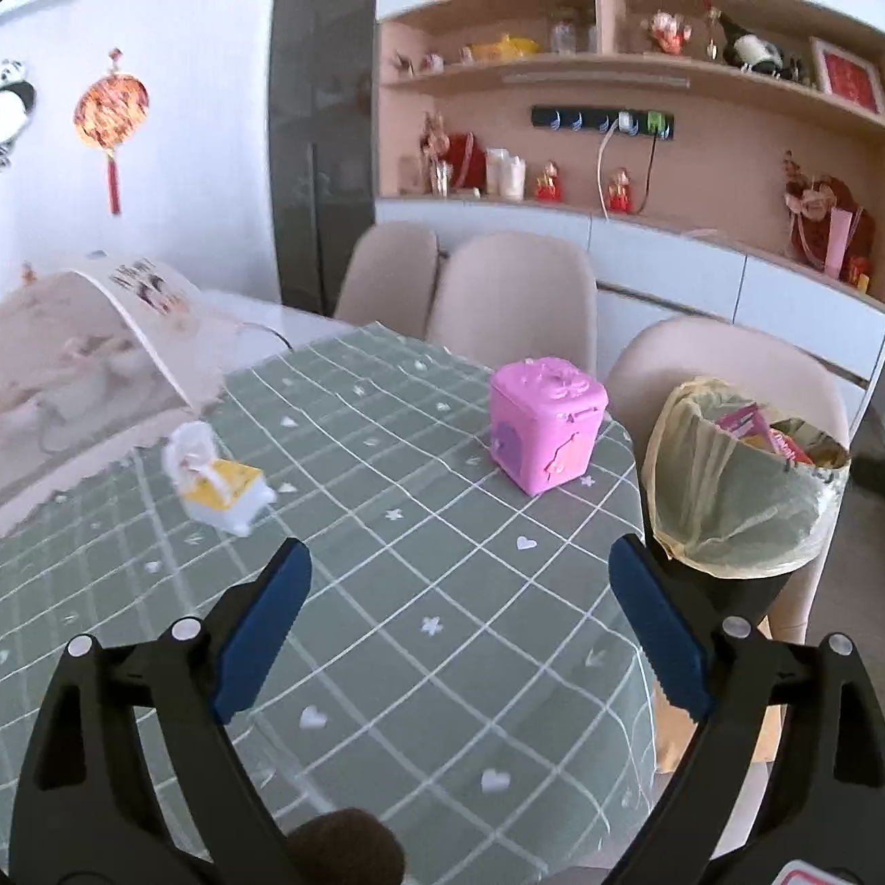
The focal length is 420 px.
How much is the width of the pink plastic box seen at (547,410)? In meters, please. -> 0.091 m
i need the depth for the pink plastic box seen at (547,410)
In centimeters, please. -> 30.1 cm
